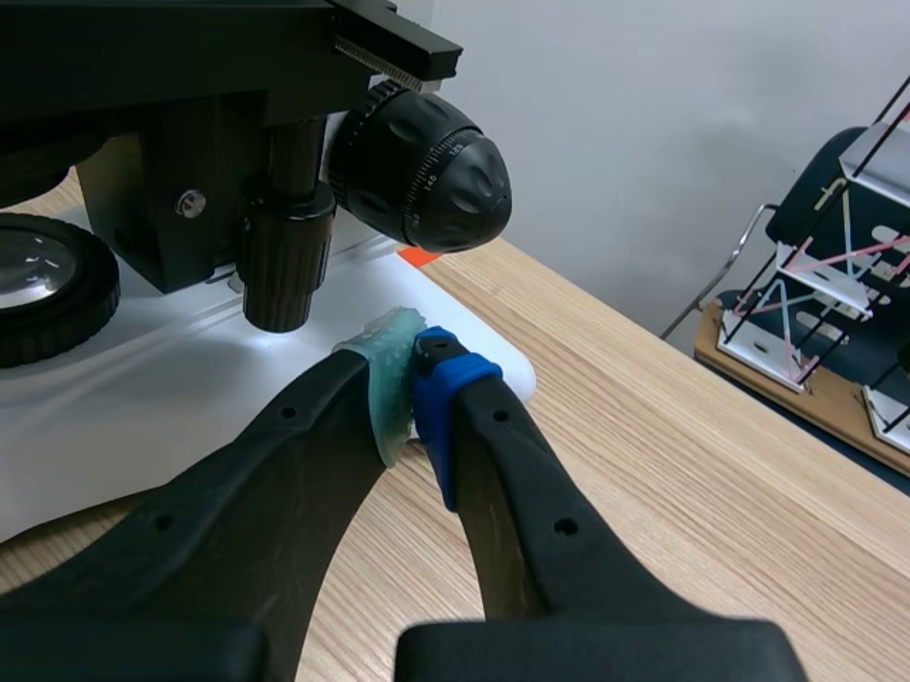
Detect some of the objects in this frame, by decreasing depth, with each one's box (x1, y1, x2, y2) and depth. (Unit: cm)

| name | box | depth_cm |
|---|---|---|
| dark blue chair | [661, 128, 910, 493] | 100.6 |
| white plastic bracket | [717, 310, 803, 392] | 95.9 |
| wooden board | [695, 303, 910, 476] | 92.8 |
| white plastic bracket | [776, 243, 872, 315] | 87.3 |
| orange object | [398, 247, 441, 269] | 39.5 |

